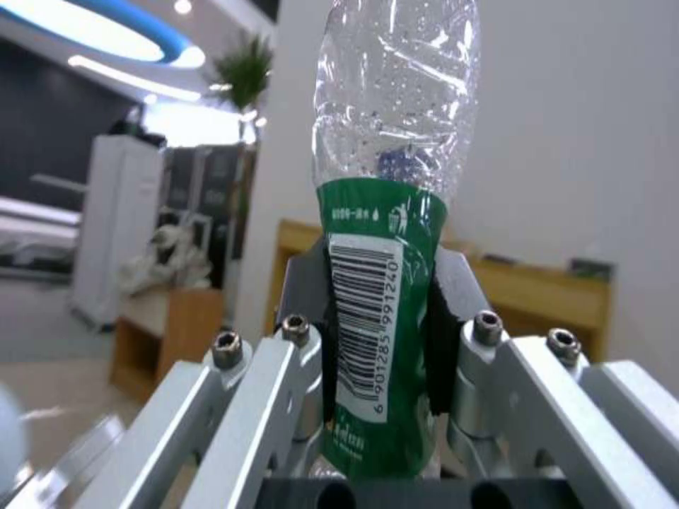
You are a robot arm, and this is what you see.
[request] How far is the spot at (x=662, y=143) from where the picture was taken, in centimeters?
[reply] 127 cm.
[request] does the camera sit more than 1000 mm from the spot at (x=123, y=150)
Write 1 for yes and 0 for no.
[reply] 1
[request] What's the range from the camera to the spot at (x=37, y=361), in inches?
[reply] 72 in.
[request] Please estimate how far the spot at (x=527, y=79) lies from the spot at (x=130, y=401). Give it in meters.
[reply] 2.20 m.
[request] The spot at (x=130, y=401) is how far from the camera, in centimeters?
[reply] 170 cm.
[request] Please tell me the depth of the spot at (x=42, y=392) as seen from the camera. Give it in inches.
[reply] 62 in.
